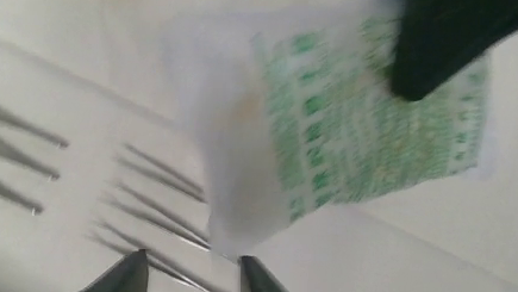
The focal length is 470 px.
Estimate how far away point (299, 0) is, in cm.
32.3
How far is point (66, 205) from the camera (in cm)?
33.5
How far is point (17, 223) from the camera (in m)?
0.34
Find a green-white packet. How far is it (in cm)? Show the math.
Location: (299, 128)
Opposite edges: (311, 9), (363, 201)
Size in the image = sqrt((363 - 311)^2 + (201 - 9)^2) = 199 px
Actual size: about 6.2 cm
Depth = focal length * actual size / size in the image = 470 * 6.2 / 199 = 14.6 cm
